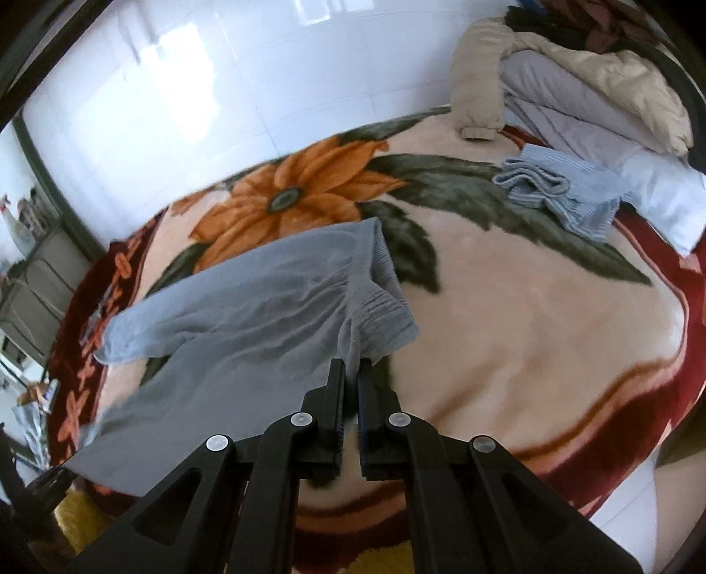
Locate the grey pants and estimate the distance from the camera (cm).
(247, 318), 29.2 centimeters
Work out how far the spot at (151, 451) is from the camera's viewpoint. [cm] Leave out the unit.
21.9
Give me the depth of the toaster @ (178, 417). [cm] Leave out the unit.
not in view
